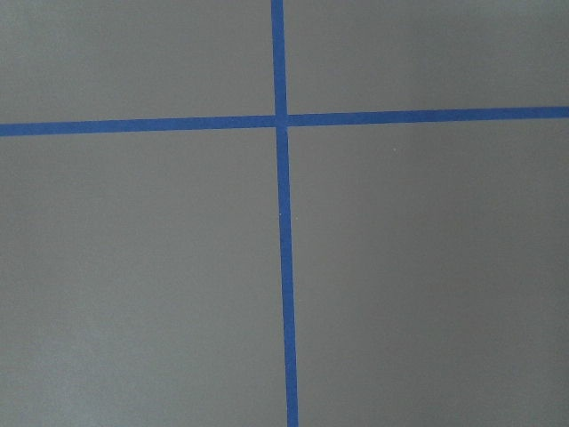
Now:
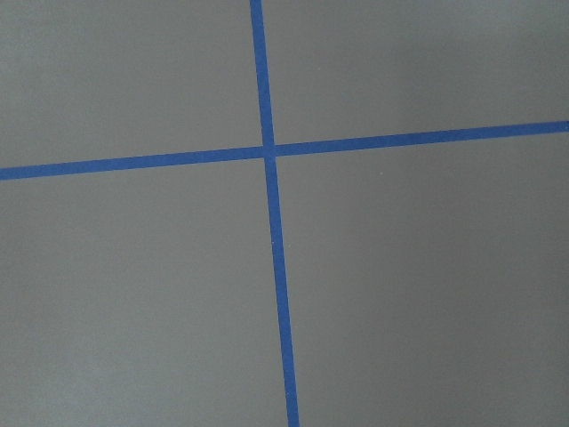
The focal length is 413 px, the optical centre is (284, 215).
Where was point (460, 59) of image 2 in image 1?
[482, 35]
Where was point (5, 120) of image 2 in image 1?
[12, 74]
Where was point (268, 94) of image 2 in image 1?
[283, 62]
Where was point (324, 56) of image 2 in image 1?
[344, 25]
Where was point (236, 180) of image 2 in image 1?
[246, 148]
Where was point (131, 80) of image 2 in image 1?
[142, 39]
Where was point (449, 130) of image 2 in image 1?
[466, 109]
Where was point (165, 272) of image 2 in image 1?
[170, 238]
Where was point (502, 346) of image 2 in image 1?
[503, 329]
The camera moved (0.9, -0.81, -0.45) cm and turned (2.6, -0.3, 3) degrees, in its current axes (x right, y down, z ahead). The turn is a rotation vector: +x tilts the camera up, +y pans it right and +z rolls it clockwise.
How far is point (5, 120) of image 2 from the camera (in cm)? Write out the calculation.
Same point in image 1: (12, 74)
Lens distortion: small
With the camera's turn undone = (12, 74) rotated by (-2.6, 0.3, -3) degrees = (12, 109)
Disparity in y = 109 - 120 = -11 px
Pixels from centre = 109 - 215 = -106 px
Depth = (focal length · move down - pixels from centre · move ahead) / disparity = (413 · (-0.81) - (-106) · (-0.45)) / (-11) = (-334.53 - 47.7) / (-11) = -382.23 / (-11) = 34.7 cm
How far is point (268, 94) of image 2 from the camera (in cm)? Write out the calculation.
Same point in image 1: (283, 62)
Lens distortion: small
With the camera's turn undone = (283, 62) rotated by (-2.6, 0.3, -3) degrees = (278, 83)
Disparity in y = 83 - 94 = -11 px
Pixels from centre = 83 - 215 = -132 px
Depth = (focal length · move down - pixels from centre · move ahead) / disparity = (413 · (-0.81) - (-132) · (-0.45)) / (-11) = (-334.53 - 59.4) / (-11) = -393.93 / (-11) = 35.8 cm
